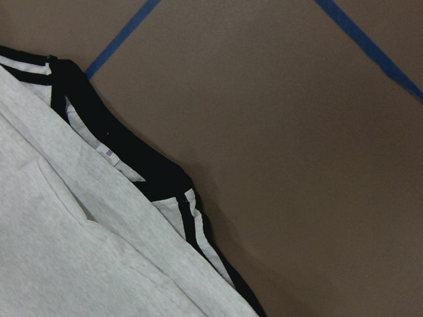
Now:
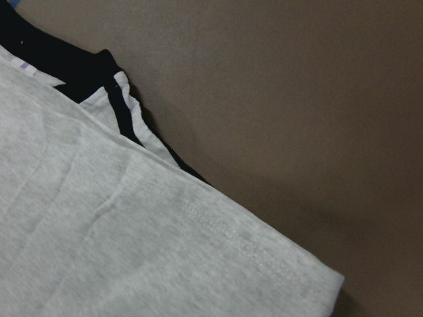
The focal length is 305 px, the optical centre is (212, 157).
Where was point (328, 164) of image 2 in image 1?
[302, 289]
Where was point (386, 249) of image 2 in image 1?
out of view
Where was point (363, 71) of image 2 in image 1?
[347, 232]
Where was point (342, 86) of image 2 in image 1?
[328, 237]
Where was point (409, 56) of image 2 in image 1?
[384, 231]
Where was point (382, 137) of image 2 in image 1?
[344, 282]
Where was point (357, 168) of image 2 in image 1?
[320, 297]
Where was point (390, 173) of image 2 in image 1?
[342, 308]
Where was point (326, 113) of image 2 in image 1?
[311, 253]
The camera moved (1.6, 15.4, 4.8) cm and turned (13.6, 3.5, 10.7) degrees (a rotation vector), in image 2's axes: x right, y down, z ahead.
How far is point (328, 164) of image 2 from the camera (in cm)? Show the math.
In image 1: (302, 289)
Lens distortion: small
Without the rotation = (302, 289) rotated by (-13.6, -3.5, -10.7) degrees = (326, 361)
Disparity in y = 361 - 164 = 197 px
Pixels from centre = 361 - 157 = 204 px
Depth = (focal length · move down - pixels from centre · move ahead) / disparity = (305 · 15.4 - 204 · 4.8) / 197 = (4697 - 979.2) / 197 = 3717.8 / 197 = 18.9 cm
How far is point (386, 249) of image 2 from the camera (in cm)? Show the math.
In image 1: out of view, so can't triangulate
Depth ≈ 17.6 cm
